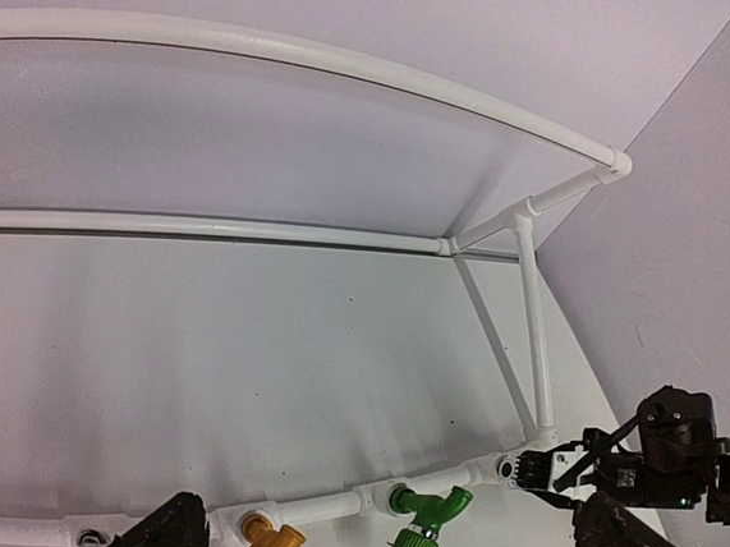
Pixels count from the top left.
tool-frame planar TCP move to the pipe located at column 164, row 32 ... left by 6.1 in, then up by 5.9 in
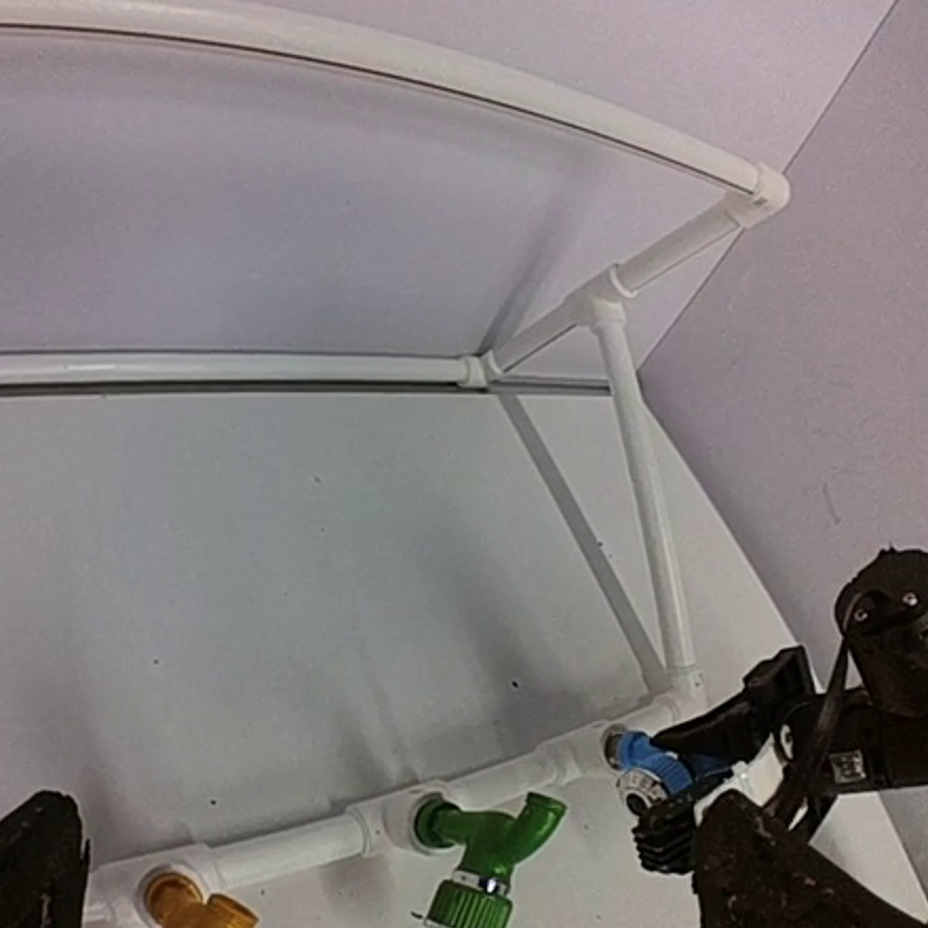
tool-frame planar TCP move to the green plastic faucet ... right by 1.3 in, then down by 8.7 in
